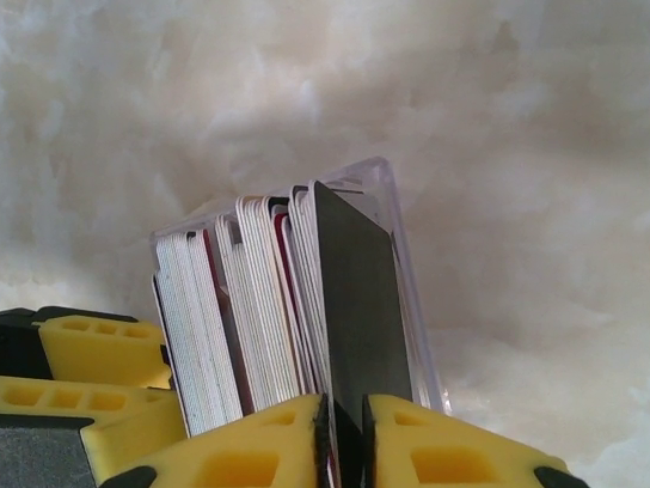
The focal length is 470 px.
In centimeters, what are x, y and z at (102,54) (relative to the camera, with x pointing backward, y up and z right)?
(-23.7, 9.5, -11.1)

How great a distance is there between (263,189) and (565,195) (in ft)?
0.38

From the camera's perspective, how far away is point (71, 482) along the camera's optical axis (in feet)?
0.44

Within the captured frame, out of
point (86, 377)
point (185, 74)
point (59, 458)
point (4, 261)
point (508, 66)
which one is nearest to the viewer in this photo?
point (59, 458)

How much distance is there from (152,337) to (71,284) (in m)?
0.09

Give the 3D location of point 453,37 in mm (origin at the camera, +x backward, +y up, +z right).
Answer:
(-160, 72, 45)

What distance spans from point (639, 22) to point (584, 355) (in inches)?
4.14

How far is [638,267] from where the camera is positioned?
0.465ft

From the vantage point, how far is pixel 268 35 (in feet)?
0.63

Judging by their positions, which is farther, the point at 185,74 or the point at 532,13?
the point at 185,74

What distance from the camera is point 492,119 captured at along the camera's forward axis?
0.516ft

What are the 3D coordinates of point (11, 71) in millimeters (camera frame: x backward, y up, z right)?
(-270, 98, -178)

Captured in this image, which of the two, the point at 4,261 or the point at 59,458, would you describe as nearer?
the point at 59,458

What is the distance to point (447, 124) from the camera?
16.4 cm

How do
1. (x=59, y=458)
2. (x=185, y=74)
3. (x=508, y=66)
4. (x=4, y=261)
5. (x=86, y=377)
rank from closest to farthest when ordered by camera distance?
1. (x=59, y=458)
2. (x=508, y=66)
3. (x=86, y=377)
4. (x=185, y=74)
5. (x=4, y=261)

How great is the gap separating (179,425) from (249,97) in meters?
0.13

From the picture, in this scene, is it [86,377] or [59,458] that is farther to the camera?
[86,377]

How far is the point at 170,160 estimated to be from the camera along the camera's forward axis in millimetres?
223

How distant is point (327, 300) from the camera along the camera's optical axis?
0.09 metres

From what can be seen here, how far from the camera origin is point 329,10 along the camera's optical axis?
180mm

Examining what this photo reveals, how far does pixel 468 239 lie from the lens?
0.539 ft

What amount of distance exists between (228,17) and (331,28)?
0.05 meters

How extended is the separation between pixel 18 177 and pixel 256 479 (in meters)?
0.27
